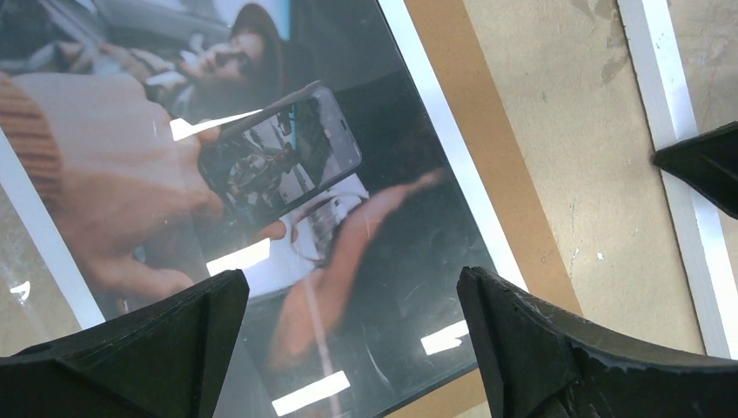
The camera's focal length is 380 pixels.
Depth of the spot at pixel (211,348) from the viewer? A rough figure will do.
12 centimetres
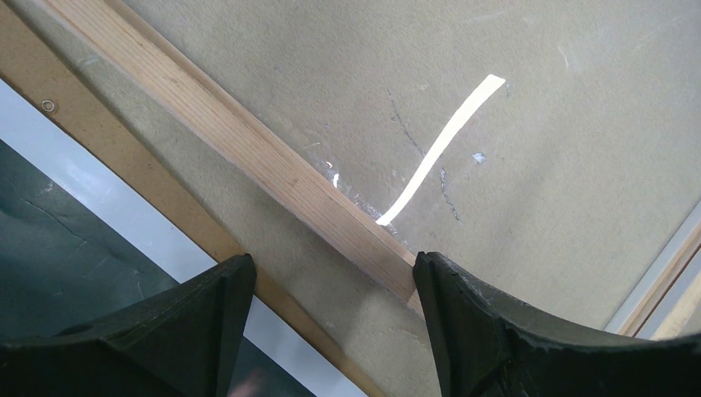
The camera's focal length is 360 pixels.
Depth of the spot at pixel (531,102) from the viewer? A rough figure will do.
18 centimetres
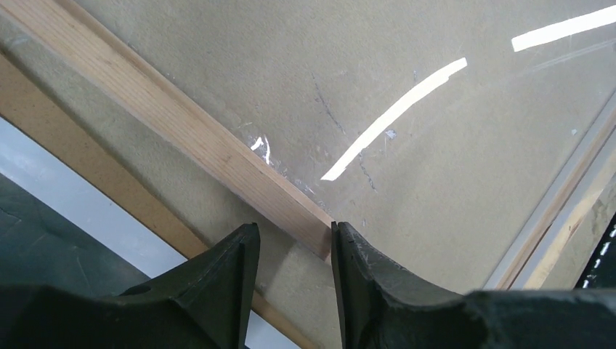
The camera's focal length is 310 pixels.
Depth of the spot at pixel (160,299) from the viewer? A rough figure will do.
6 centimetres
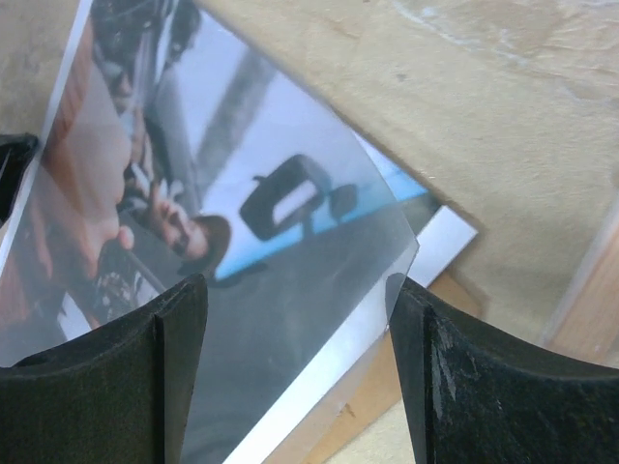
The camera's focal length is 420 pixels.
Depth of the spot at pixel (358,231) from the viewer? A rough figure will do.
20 centimetres
